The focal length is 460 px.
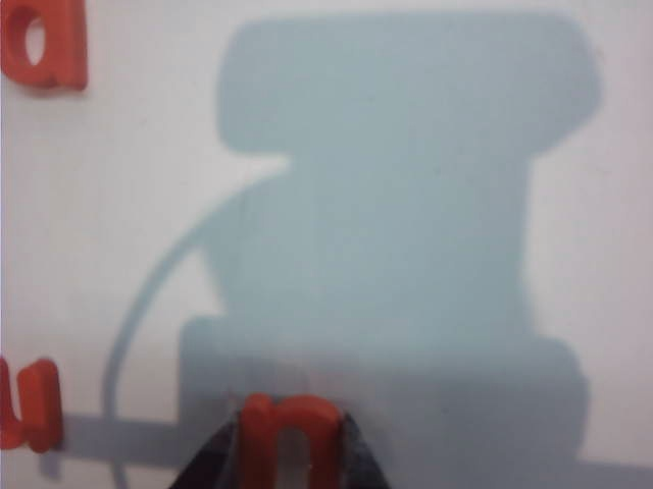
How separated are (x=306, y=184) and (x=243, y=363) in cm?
4.7

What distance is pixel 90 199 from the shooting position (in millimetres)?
117

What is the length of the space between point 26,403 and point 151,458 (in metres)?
0.035

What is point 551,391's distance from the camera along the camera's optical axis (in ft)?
0.347

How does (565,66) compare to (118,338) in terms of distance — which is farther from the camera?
(118,338)

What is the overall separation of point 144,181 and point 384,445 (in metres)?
0.087

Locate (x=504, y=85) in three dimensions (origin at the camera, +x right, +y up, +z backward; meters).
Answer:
(0.037, 0.034, -0.100)

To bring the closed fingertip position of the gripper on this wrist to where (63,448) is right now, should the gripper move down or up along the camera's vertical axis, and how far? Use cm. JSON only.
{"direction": "down", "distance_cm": 1.9}

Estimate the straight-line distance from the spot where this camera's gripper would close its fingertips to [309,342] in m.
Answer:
0.022

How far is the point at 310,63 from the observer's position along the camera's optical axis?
0.346 ft

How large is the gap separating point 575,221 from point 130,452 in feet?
0.407

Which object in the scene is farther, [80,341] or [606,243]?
[80,341]

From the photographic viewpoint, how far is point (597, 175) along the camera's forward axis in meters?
0.100

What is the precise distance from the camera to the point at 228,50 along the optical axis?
10.8cm

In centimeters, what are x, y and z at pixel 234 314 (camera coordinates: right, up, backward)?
(-2.4, -1.8, -11.5)

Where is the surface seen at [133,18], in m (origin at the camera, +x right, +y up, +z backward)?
(-0.047, 0.053, -0.110)

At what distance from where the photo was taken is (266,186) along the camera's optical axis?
110mm

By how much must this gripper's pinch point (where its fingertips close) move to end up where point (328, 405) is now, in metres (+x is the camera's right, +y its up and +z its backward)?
(0.008, 0.001, -0.007)

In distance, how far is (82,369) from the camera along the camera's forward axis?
12.2 centimetres

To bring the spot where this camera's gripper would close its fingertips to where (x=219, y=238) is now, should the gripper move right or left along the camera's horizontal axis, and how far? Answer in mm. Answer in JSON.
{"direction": "left", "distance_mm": 19}

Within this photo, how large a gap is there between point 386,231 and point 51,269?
8.7cm

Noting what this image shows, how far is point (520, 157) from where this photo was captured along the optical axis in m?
0.101

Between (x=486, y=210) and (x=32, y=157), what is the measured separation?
11.2 centimetres

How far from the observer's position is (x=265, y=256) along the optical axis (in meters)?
0.112
